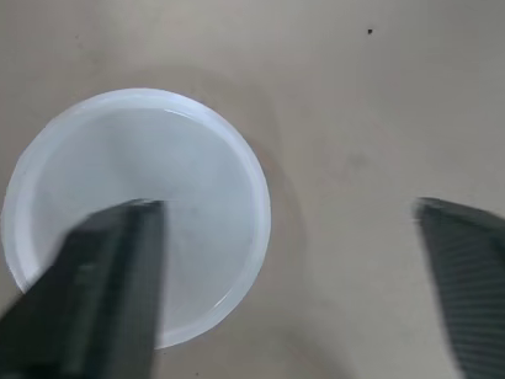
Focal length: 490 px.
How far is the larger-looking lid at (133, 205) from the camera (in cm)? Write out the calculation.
Physical span ≈ 6.6 cm
Edge pixels: (20, 157), (263, 260)
Apparent span = √((263 - 20)² + (260 - 157)²) = 264 px
Distance = focal length × physical span / apparent span = 490 × 6.6 / 264 = 12.2 cm
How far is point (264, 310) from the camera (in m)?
0.119
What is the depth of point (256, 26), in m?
0.133
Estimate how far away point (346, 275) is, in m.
0.122
